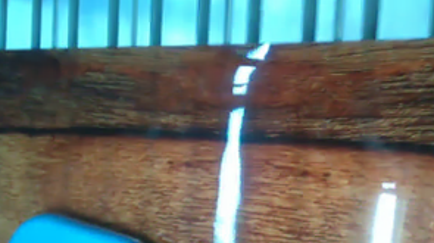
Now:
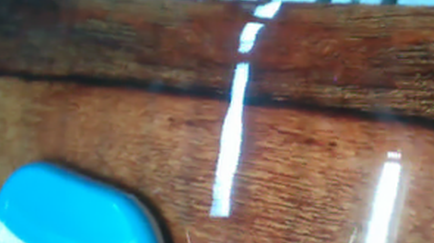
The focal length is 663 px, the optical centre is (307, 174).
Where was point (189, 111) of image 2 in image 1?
[187, 153]
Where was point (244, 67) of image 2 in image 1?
[238, 107]
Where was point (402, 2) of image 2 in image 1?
[381, 37]
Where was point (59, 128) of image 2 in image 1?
[63, 179]
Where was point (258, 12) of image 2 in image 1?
[249, 55]
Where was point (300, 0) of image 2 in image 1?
[287, 42]
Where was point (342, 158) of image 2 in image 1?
[336, 187]
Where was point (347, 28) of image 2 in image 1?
[332, 65]
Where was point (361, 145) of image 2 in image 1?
[353, 173]
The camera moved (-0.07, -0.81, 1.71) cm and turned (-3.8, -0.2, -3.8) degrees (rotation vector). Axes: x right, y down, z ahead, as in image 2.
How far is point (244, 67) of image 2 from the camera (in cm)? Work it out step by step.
Same point in image 1: (238, 107)
Lens distortion: small
Corrected for the turn = (238, 107) rotated by (3.8, 0.2, 3.8) degrees = (246, 58)
Shift in y = 58 - 67 = -9 px, too small to triangulate
Estimated depth ~ 40.2 cm
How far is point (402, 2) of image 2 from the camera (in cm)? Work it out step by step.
Same point in image 1: (381, 37)
Lens distortion: small
Corrected for the turn = (381, 37) rotated by (3.8, 0.2, 3.8) degrees = (395, -4)
Shift in x = 395 - 402 = -7 px, too small to triangulate
Estimated depth ~ 35.1 cm
